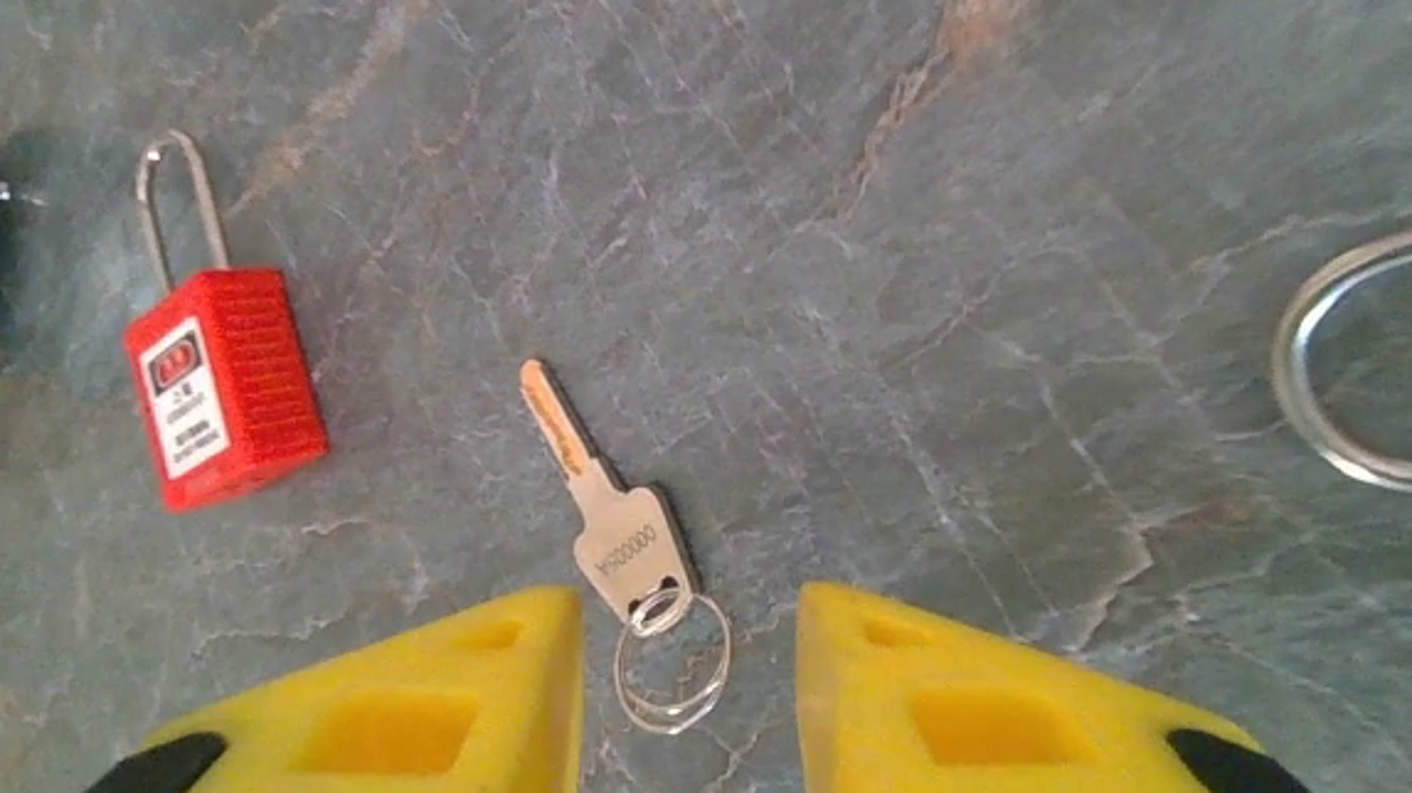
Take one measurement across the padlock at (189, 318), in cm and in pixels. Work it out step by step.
Real size ≈ 4.0 cm
Endpoints: (127, 335), (286, 292)
Size in the image = √((286 − 127)² + (335 − 292)²) = 165 px
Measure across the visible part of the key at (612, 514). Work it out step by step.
Real size ≈ 5.2 cm
Endpoints: (541, 360), (665, 628)
Size in the image = √((665 − 541)² + (628 − 360)²) = 295 px
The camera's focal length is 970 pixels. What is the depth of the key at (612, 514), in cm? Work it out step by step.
Distance from the camera = focal length × real size / size in the image = 970 × 5.2 / 295 = 17.1 cm
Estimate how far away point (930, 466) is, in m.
0.137
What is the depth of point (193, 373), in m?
0.209
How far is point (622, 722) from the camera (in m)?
0.170
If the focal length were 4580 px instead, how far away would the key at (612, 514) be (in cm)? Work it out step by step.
Distance from the camera = focal length × real size / size in the image = 4580 × 5.2 / 295 = 80.7 cm
